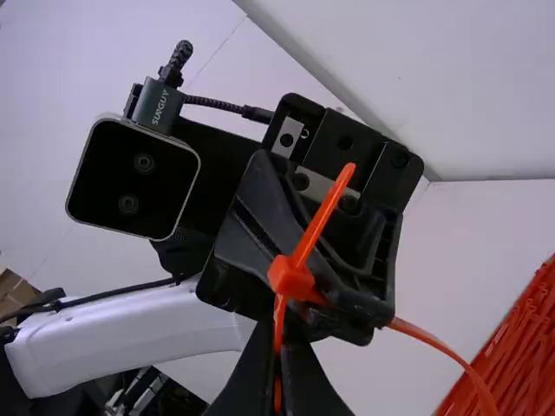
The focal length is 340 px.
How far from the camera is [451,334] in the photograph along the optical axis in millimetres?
504

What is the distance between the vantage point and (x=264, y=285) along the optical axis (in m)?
0.154

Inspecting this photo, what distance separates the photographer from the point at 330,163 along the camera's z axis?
14.8 centimetres

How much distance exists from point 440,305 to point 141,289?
19.20 inches

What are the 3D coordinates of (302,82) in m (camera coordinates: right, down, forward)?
(0.055, -0.302, 0.793)

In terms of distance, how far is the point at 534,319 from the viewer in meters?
0.410

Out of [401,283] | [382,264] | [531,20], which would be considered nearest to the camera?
[382,264]

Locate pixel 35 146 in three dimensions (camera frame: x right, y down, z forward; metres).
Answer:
(-0.514, -0.138, 0.713)

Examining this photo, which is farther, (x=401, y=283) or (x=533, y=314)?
(x=401, y=283)

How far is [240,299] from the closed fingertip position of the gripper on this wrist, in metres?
0.060

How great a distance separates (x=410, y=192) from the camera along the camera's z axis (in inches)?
5.67

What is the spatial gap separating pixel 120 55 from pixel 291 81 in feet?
1.236

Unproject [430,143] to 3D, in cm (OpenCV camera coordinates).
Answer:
(34.3, -15.5, 76.5)

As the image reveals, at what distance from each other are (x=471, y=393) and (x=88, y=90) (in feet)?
2.820

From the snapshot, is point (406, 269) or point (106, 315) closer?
point (106, 315)

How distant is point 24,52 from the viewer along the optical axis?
69.6 cm

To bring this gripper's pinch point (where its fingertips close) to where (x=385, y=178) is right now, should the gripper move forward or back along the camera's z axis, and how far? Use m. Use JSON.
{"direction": "forward", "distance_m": 0.048}

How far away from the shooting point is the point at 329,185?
0.135 m

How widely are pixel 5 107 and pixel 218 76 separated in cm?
44.6

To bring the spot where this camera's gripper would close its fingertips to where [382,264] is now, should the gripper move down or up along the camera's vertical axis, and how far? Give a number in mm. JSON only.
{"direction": "up", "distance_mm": 20}

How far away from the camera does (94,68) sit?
718 millimetres

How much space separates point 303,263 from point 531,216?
60.4cm

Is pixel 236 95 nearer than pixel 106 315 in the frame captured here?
No

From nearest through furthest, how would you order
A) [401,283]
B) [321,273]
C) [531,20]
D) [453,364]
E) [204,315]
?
[321,273] < [204,315] < [531,20] < [453,364] < [401,283]

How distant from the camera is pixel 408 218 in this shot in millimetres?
842

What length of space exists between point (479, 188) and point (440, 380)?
40.2cm

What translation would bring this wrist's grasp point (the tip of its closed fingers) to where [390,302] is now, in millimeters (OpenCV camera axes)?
(25, -15, -19)
